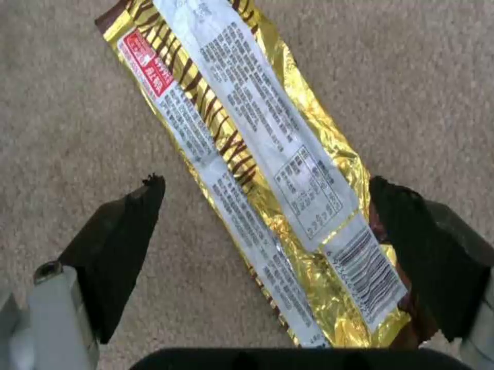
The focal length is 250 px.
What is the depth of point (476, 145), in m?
0.14
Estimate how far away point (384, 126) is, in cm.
13.8
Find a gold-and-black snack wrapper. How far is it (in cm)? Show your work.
Position in the image: (267, 169)
Edge pixels: (209, 201), (334, 123)
Size in the image = √((334 - 209)² + (201 - 123)²) = 147 px
Actual size ≈ 7.3 cm
Depth = focal length × actual size / size in the image = 250 × 7.3 / 147 = 12.4 cm
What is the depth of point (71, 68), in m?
0.14
